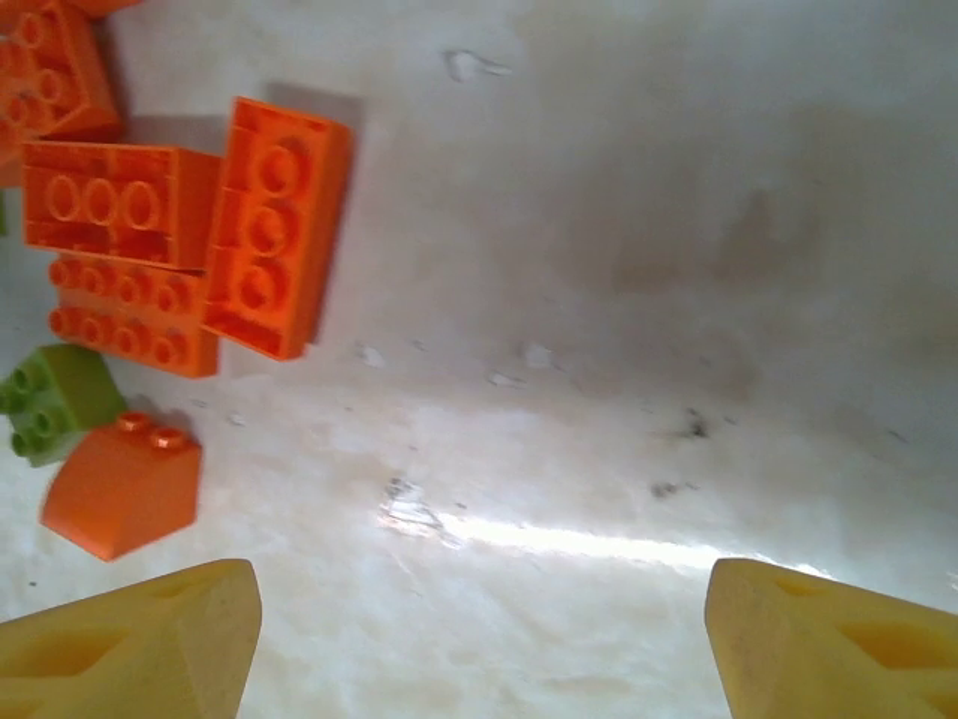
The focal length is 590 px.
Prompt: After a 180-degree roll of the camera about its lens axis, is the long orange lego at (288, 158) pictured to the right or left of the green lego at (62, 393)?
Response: left

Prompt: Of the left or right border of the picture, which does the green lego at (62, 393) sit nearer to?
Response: left

